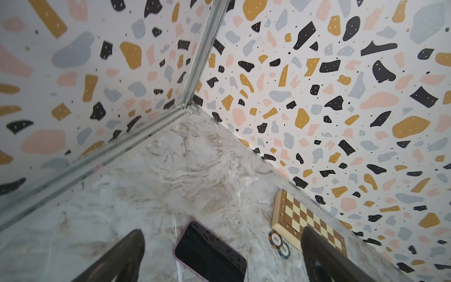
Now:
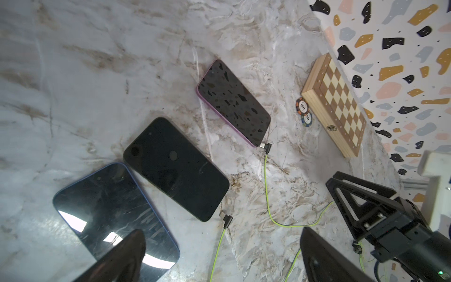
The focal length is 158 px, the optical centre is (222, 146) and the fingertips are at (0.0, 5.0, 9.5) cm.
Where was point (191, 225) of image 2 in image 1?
out of view
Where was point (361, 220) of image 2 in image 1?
out of view
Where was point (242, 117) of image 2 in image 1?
[218, 270]
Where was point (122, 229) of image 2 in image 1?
out of view
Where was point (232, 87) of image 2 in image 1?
[205, 241]
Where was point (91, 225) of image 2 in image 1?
out of view
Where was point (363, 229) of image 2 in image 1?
out of view
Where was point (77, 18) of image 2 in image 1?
[88, 220]
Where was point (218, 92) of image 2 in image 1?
[193, 250]
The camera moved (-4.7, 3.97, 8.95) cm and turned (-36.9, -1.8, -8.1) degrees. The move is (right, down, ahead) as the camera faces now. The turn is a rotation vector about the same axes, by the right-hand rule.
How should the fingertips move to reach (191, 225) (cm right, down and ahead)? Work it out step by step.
In image 1: out of view, so can't triangulate
Depth by eye ≈ 22.8 cm
Right of the camera ≈ -4.5 cm
Down from the camera ≈ 10.5 cm
Offset = (right, down, depth) − fingertips = (-4.5, 10.5, 22.8) − (0.0, 5.0, 9.5) = (-4.5, 5.5, 13.3) cm
Between the fingers? no
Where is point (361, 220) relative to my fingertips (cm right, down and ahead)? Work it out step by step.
In image 1: out of view, so can't triangulate
Depth by eye ≈ 21.6 cm
Right of the camera ≈ 19.0 cm
Down from the camera ≈ 9.4 cm
Offset = (right, down, depth) − fingertips = (19.0, 9.4, 21.6) − (0.0, 5.0, 9.5) = (19.0, 4.4, 12.1) cm
Between the fingers? no
